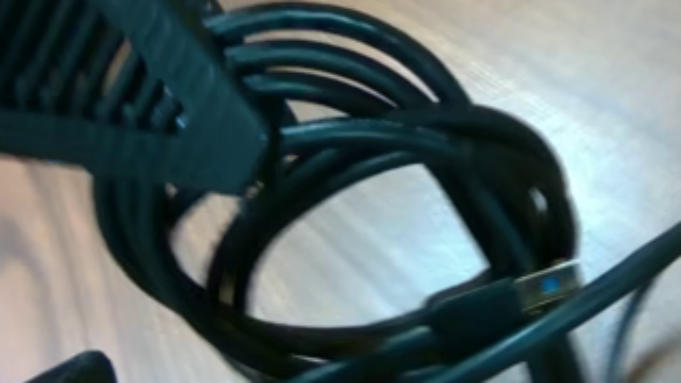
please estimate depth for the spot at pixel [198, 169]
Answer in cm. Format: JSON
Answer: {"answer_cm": 12.8}
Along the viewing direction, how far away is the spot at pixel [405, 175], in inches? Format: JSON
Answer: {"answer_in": 13.6}
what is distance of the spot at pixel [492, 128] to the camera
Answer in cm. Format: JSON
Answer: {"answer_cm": 12.4}
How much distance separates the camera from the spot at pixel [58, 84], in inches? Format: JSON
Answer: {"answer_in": 5.1}
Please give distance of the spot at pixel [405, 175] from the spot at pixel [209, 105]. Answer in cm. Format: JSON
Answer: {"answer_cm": 22.9}
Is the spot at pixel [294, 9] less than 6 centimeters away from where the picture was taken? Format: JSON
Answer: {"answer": false}
